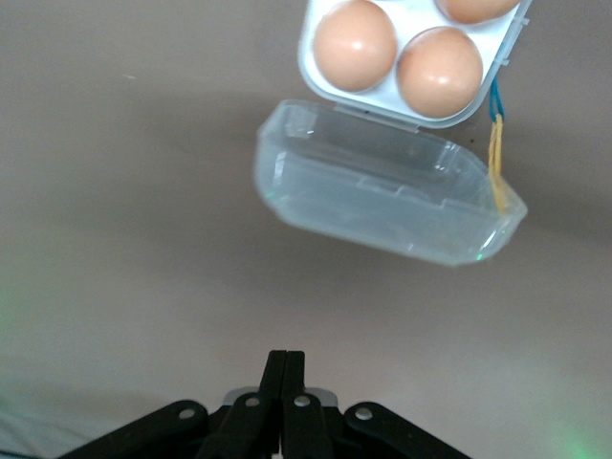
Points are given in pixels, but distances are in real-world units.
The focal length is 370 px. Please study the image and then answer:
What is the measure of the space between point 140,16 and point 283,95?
0.094 metres

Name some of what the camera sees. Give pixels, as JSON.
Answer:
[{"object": "yellow-and-blue string", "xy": [496, 154]}]

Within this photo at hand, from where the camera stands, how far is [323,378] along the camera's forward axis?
0.391 metres

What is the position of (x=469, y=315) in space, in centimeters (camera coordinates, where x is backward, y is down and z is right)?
(-32.7, 7.2, 14.2)

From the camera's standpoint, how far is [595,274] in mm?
291

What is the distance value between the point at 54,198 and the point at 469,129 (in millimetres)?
312

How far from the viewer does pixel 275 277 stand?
1.049 feet

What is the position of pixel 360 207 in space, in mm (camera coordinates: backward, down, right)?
(-152, -11, 21)

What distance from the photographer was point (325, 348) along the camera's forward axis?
36.5cm

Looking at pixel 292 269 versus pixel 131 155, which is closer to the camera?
pixel 131 155

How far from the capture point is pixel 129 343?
1.259 feet

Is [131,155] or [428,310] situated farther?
[428,310]

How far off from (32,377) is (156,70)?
41.0cm

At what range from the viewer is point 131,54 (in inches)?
9.01

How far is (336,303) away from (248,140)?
16.2 centimetres

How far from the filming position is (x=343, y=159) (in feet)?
0.788

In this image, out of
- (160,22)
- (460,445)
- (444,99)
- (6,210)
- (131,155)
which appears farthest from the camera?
(460,445)

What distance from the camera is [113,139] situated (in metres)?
0.261
